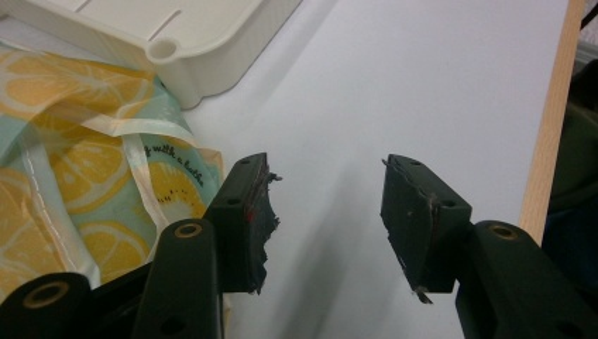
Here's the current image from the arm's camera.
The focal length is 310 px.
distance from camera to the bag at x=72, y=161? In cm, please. 10.2
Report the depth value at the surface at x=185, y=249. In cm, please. 6.4
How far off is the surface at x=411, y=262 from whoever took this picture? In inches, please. 3.3
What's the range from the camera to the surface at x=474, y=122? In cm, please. 17.2
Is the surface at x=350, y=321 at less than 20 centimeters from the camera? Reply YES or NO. YES
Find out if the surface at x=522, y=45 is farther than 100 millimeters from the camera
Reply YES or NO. YES
